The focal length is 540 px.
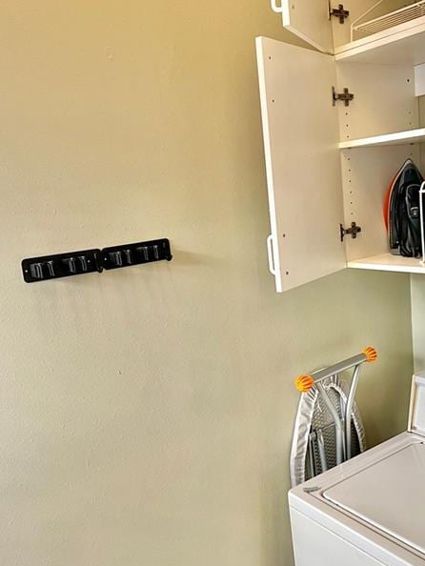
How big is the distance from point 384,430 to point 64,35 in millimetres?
1711

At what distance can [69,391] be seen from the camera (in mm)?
1326

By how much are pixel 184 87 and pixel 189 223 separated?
36 cm

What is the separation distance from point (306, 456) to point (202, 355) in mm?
554

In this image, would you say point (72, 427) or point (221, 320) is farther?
point (221, 320)

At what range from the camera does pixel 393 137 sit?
1.47 m

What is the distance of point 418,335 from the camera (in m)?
2.08

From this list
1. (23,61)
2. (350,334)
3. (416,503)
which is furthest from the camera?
(350,334)

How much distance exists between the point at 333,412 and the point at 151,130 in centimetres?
107

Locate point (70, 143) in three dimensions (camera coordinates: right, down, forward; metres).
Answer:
(-0.34, -0.33, 1.29)

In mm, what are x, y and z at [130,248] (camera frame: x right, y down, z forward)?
(-209, -88, 1381)

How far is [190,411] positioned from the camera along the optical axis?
1534 mm

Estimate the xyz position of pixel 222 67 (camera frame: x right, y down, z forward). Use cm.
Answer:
(3, -60, 152)

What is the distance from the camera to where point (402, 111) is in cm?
180

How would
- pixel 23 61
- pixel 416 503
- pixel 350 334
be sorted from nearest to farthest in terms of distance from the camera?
pixel 23 61 → pixel 416 503 → pixel 350 334

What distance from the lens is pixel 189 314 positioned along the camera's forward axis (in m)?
1.51

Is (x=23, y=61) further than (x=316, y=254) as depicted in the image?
No

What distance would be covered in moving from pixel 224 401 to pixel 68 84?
0.95m

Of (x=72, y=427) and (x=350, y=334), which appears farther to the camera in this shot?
(x=350, y=334)

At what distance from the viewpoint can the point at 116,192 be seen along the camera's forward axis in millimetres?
1368

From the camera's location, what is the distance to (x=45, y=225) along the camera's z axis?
1.27 meters

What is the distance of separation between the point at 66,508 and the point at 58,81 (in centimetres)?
103

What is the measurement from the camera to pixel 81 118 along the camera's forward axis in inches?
51.4
